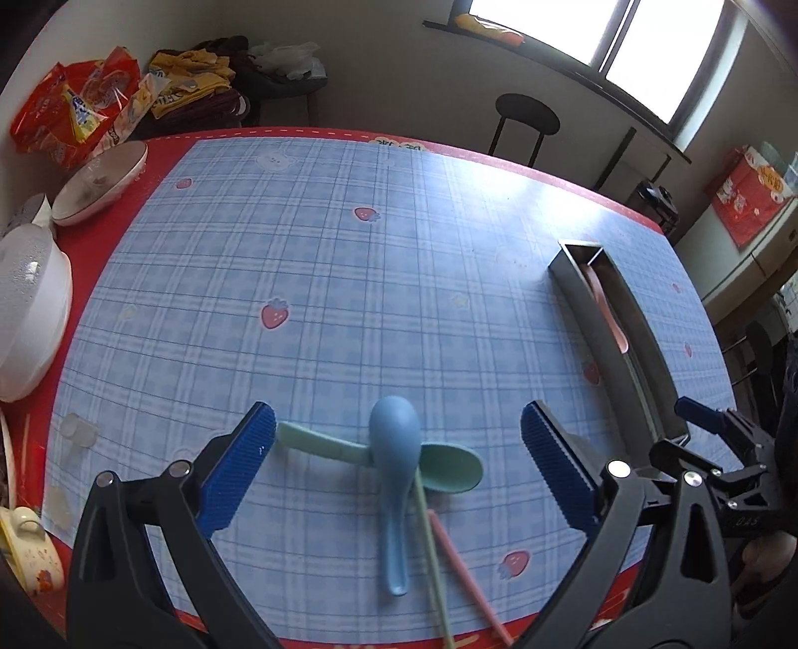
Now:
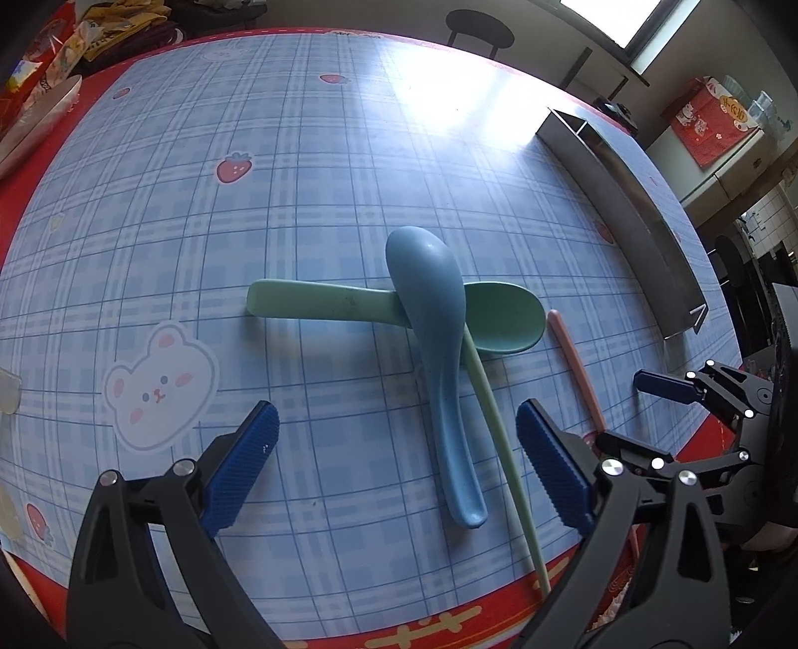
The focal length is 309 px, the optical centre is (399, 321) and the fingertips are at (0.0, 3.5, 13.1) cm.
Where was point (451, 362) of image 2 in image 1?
[400, 496]
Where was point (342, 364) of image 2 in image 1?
[333, 482]
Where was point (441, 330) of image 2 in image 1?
[396, 476]
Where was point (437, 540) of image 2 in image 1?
[373, 597]
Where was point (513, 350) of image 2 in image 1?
[453, 491]
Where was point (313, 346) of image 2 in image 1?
[316, 467]
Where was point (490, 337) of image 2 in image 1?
[436, 480]
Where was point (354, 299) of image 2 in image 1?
[343, 449]
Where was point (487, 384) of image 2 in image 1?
[426, 511]
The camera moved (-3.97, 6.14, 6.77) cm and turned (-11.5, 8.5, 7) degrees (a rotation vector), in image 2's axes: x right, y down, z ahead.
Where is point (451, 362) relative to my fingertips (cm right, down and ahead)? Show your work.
Same point in image 1: (400, 496)
Lens distortion: significant, but it mostly cancels in the depth
Corrected for the turn = (400, 496) rotated by (11.5, -8.5, -7) degrees = (372, 424)
Disparity in x = 372 - 451 = -79 px
Pixels from centre = 372 - 399 = -27 px
Depth = (focal length * move right - pixels from centre * move ahead) / disparity = (309 * (-3.97) - (-27) * 6.77) / (-79) = (-1226.73 - (-182.79)) / (-79) = -1043.94 / (-79) = 13.2 cm
Right of the camera = (x - centre x) * depth / focal length = (451 - 399) * 13.2 / 309 = 2.2 cm
Down from the camera = (y - centre y) * depth / focal length = (362 - 321) * 13.2 / 309 = 1.8 cm
From the fingertips = (right, down, depth) - fingertips = (2.2, 1.8, 13.2) - (0.0, 3.5, 13.1) = (2.2, -1.7, 0.1) cm
Between the fingers? maybe
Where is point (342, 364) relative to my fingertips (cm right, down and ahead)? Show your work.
Same point in image 1: (333, 482)
Lens distortion: too large to triangulate
Depth by eye: about 13.9 cm
Right of the camera = (x - centre x) * depth / focal length = (342 - 399) * 13.9 / 309 = -2.6 cm
Down from the camera = (y - centre y) * depth / focal length = (364 - 321) * 13.9 / 309 = 1.9 cm
From the fingertips = (right, down, depth) - fingertips = (-2.6, 1.9, 13.9) - (0.0, 3.5, 13.1) = (-2.6, -1.6, 0.8) cm
Between the fingers? maybe
